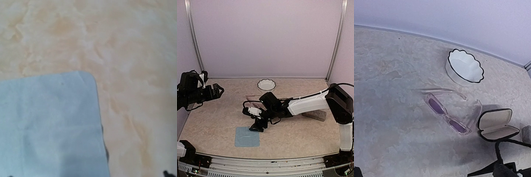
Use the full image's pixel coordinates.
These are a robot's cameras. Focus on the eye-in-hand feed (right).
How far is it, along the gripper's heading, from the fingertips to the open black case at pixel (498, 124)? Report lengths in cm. 32.2cm
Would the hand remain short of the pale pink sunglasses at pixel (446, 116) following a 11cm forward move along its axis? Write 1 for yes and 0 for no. 1
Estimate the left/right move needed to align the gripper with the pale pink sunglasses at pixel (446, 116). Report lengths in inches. Right 2.1in
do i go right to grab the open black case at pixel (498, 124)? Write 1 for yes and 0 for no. 1
